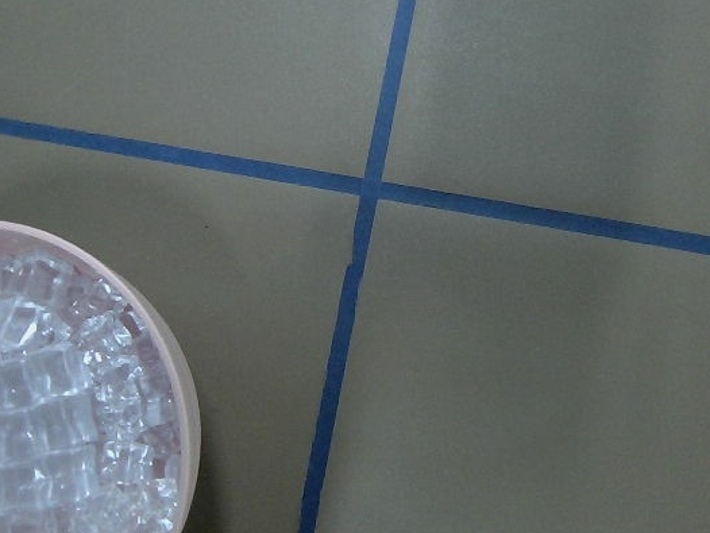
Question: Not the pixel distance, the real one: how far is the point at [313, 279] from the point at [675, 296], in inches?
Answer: 7.8 in

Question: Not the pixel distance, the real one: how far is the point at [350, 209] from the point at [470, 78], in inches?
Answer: 4.0 in

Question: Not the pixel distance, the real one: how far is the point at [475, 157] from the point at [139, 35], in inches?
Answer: 8.4 in

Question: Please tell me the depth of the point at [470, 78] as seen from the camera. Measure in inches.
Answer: 14.0 in

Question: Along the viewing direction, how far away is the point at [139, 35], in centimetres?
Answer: 37.3 cm

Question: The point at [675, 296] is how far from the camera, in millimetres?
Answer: 339 mm

